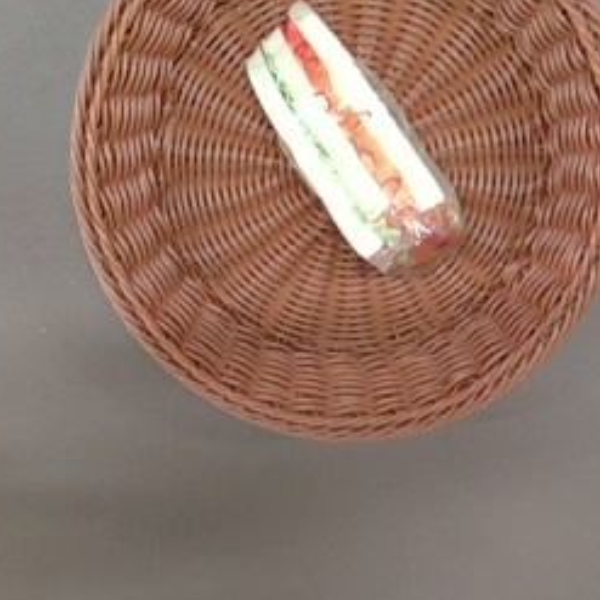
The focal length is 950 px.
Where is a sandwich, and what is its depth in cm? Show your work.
Position in the image: (351, 137)
Edges: (302, 173), (396, 109)
Size in the image = √((396 − 302)² + (173 − 109)²) = 114 px
Actual size ≈ 5.4 cm
Distance = focal length × actual size / size in the image = 950 × 5.4 / 114 = 45.0 cm
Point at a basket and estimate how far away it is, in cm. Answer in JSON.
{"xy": [149, 202], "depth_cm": 53.4}
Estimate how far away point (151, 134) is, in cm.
52.5
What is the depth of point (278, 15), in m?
0.506
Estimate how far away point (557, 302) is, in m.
0.519
